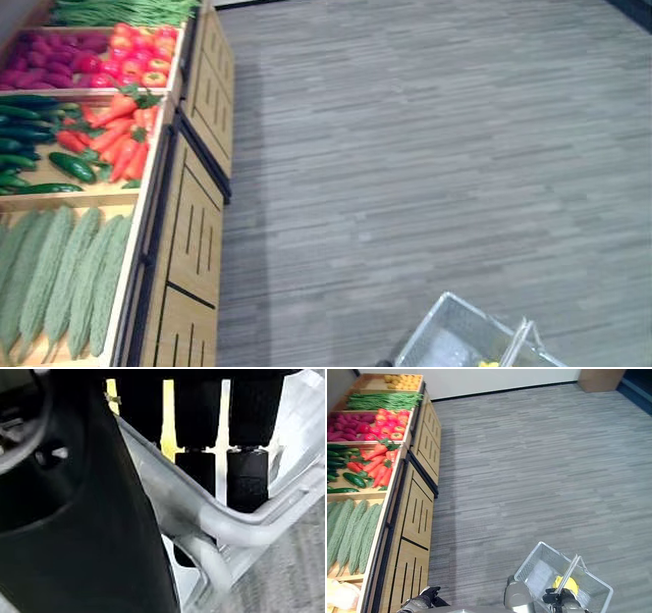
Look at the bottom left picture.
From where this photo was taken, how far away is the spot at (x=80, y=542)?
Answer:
6.4 cm
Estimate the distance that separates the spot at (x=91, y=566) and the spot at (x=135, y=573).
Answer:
1.1 cm
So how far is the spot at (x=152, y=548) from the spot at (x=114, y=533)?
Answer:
1.3 cm
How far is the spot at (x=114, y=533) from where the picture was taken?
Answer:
6.7 cm
